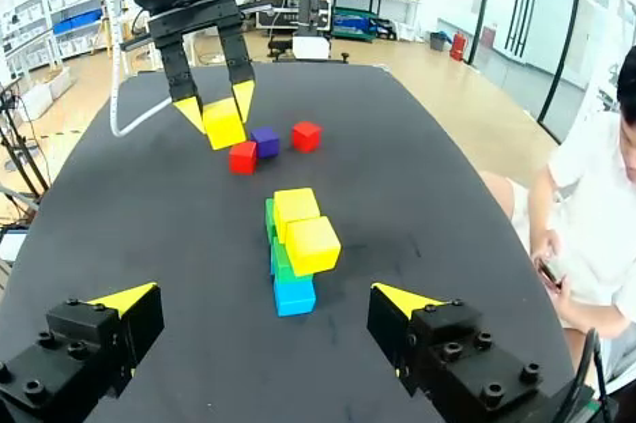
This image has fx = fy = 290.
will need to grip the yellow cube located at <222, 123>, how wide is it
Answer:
I'd estimate 3.0 cm.
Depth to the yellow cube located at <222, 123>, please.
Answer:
It's 23.8 cm away.
